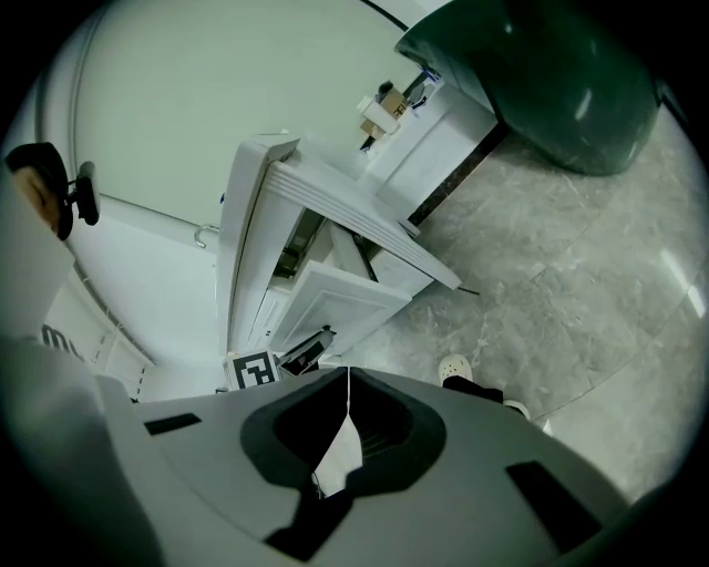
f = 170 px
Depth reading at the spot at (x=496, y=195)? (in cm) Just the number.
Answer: 55
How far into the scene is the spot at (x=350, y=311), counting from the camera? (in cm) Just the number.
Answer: 31
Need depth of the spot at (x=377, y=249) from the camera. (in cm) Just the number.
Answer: 44
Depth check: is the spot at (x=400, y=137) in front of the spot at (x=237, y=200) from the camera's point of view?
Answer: no
